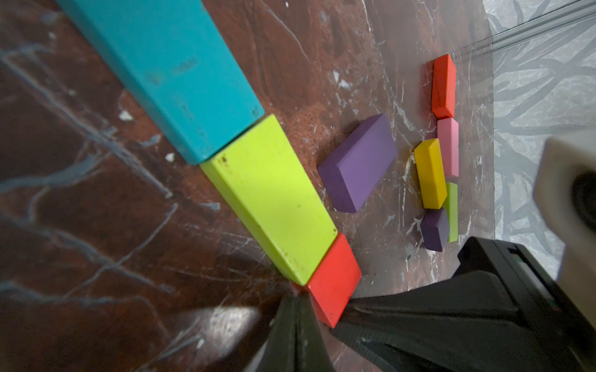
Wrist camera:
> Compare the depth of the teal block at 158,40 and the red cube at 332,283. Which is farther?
The red cube.
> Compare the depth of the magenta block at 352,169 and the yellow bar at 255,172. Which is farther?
The magenta block.
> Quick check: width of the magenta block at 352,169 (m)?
0.032 m.
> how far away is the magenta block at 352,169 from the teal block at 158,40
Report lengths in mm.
90 mm.
